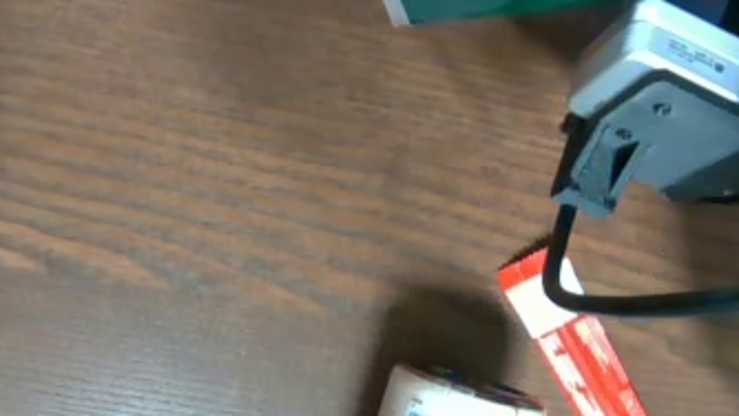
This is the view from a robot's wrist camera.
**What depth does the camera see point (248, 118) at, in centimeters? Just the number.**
34.0

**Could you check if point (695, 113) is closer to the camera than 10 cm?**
no

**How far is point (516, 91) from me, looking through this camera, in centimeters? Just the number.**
36.6

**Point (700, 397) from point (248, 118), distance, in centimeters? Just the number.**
25.7

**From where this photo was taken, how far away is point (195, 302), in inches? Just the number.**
12.9

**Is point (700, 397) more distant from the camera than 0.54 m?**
no

